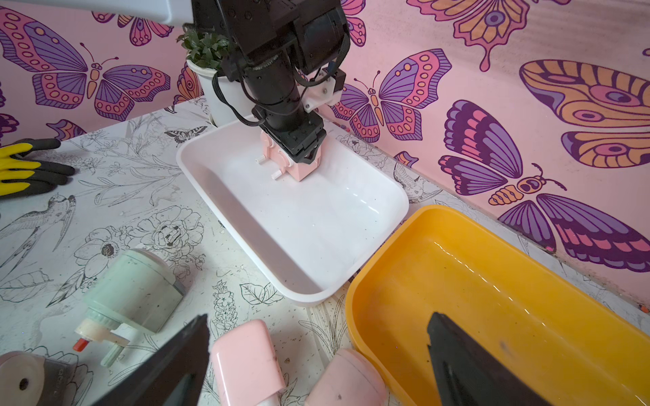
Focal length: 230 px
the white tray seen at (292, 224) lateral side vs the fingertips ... left
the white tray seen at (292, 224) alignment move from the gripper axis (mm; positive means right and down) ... [-51, 127]
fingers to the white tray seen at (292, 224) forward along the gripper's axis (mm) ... 277
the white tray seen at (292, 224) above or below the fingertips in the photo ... above
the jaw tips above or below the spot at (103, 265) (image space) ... below
